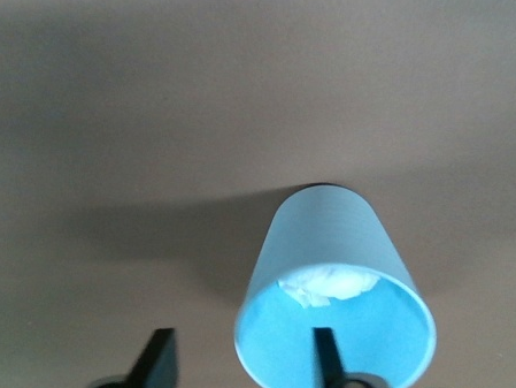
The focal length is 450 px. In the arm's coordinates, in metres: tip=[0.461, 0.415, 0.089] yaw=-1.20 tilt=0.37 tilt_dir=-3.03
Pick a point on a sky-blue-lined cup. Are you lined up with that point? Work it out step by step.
Sky-blue-lined cup: at (325, 226)
Going straight down, the gripper lands at: (247, 331)
Error right in the image: about 0.030 m
Error up in the image: about 0.025 m
Image right, in the arm's axes = (cos(yaw), sin(yaw)) = (cos(-1.20), sin(-1.20)) = (0.362, -0.932)
Image up, in the arm's axes = (-sin(yaw), cos(yaw)) = (0.932, 0.362)
Move = error right * image right + error up * image up = 0.030 * (0.362, -0.932) + 0.025 * (0.932, 0.362) = (0.034, -0.019) m
New position = tip + move = (0.461, 0.415) + (0.034, -0.019) = (0.495, 0.396) m
Length of the move = sqrt(0.034^2 + (-0.019)^2) = 0.039 m
Lined up (within 0.02 m)? 0.039 >= 0.02, so no
